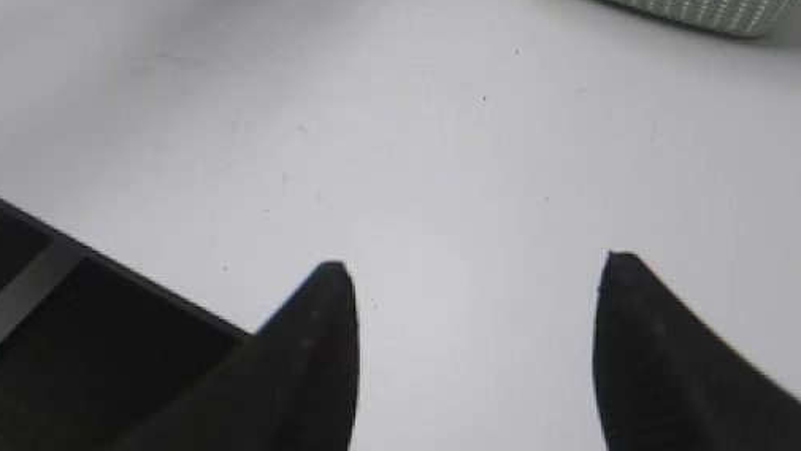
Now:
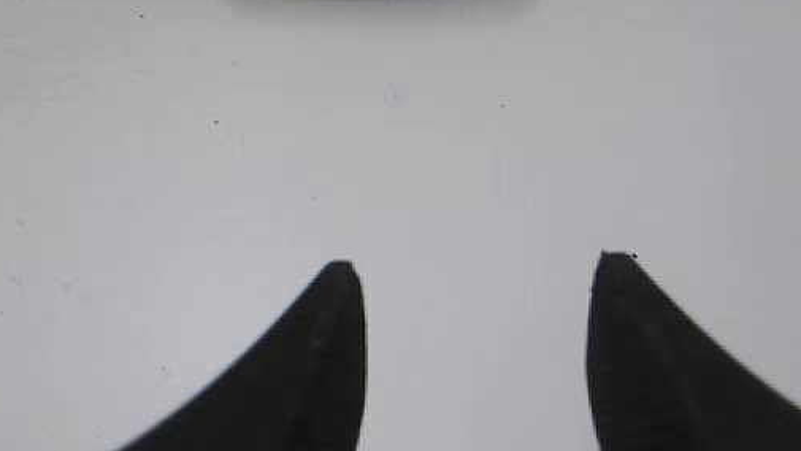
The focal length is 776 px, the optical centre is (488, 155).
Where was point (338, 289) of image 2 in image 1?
on the gripper
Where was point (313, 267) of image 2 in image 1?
[527, 262]
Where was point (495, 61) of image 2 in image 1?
[767, 128]
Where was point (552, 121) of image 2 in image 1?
out of view
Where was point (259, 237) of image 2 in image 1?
[488, 216]
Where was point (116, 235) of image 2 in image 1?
[371, 168]
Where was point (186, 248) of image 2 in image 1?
[424, 202]
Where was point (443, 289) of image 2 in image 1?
hidden
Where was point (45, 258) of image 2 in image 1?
[310, 166]
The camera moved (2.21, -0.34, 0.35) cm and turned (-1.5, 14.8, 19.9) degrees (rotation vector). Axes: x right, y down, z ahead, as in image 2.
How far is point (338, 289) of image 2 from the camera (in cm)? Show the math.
In image 1: it moves with the camera, so can't triangulate
Depth by eye ≈ 10.4 cm
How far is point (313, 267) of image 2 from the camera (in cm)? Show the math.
In image 1: (527, 262)
Lens distortion: small
With the camera's turn undone = (527, 262) rotated by (1.5, -14.8, -19.9) degrees = (360, 258)
Disparity in x = 360 - 313 = 47 px
Pixels from centre = 360 - 488 = -128 px
Depth = (focal length * move right - pixels from centre * move ahead) / disparity = (776 * 2.21 - (-128) * 0.35) / 47 = (1714.96 - (-44.8)) / 47 = 1759.76 / 47 = 37.4 cm
